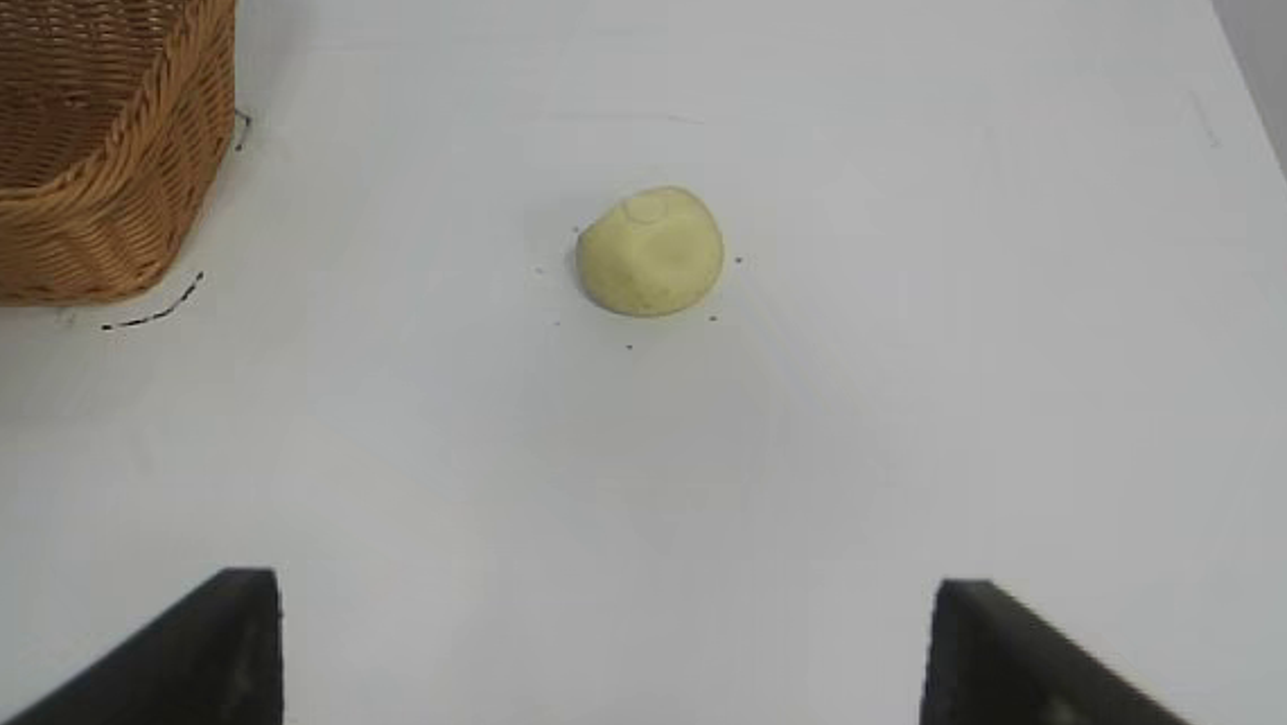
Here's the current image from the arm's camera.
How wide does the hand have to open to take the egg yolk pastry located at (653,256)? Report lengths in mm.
64 mm
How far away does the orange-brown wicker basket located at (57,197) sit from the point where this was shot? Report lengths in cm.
43.6 cm
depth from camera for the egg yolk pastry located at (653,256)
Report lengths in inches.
18.8 in
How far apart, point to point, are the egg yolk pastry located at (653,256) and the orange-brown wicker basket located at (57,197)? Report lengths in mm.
229 mm
